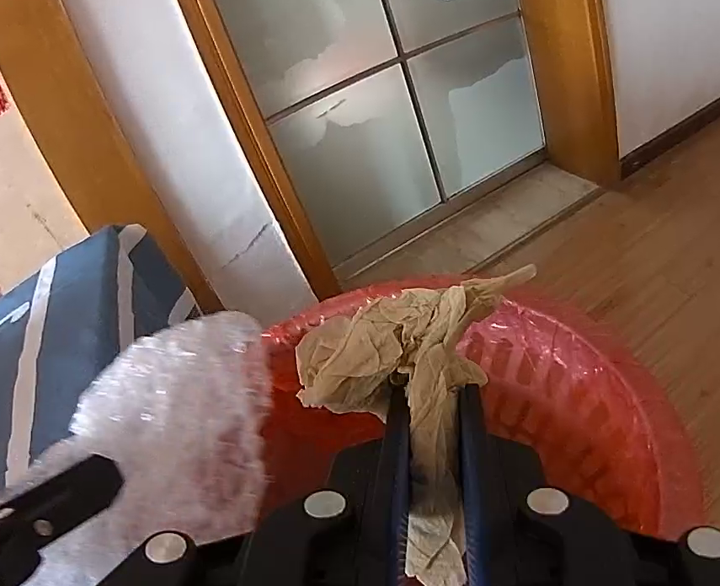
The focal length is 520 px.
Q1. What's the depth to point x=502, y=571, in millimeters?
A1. About 63 mm

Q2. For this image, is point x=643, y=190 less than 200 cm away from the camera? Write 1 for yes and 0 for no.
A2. 1

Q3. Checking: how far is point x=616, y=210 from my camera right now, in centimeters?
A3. About 142.6 cm

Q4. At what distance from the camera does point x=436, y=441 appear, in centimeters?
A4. About 9.8 cm

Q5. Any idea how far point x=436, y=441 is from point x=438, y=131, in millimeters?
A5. About 1514 mm

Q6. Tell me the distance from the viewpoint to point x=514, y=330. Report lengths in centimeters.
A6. About 28.5 cm

